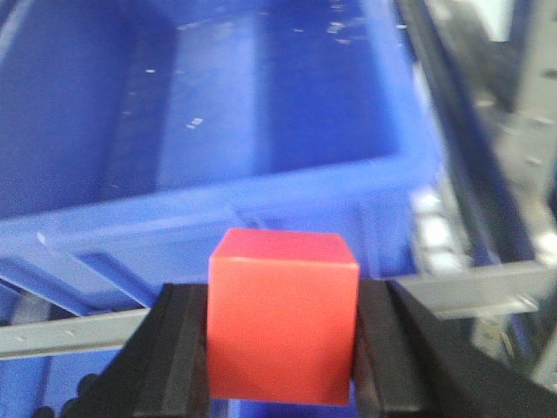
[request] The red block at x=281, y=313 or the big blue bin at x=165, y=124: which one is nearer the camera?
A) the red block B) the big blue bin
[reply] A
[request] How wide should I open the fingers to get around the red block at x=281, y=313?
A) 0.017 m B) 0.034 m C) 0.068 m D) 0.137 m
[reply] B
